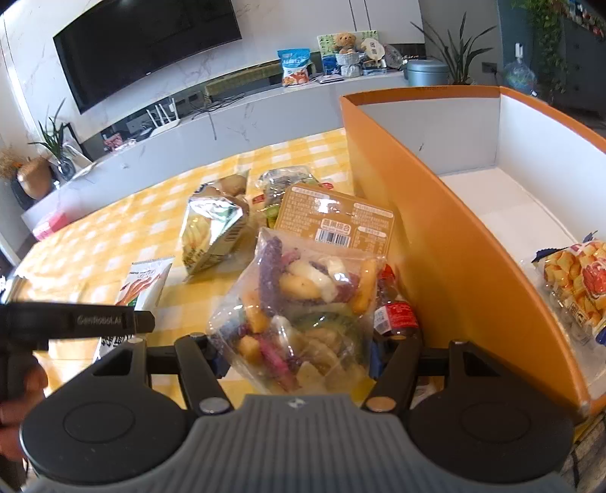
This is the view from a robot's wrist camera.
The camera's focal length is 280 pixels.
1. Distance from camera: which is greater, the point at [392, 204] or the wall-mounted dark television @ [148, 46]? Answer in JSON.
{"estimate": "wall-mounted dark television @ [148, 46]"}
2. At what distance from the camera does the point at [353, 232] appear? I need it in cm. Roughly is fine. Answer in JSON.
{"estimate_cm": 14}
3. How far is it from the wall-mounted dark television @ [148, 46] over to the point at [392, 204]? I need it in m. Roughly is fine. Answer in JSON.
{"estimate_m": 1.79}
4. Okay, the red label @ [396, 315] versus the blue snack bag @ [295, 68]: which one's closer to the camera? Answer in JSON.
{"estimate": "red label"}
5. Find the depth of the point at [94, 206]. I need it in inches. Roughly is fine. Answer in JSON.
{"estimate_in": 63}
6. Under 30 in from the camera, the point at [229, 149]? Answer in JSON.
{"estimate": false}
